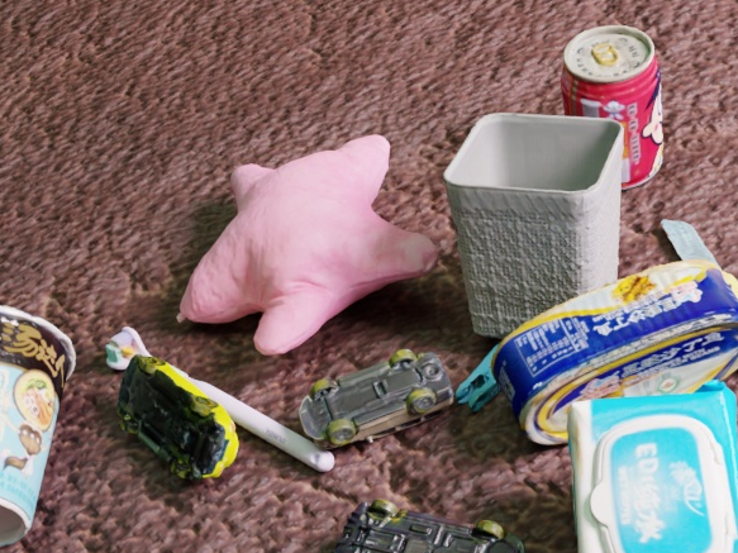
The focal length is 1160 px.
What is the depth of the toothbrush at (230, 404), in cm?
72.2
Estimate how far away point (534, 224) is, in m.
0.655
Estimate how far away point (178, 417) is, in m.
0.689
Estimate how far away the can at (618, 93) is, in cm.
79.1
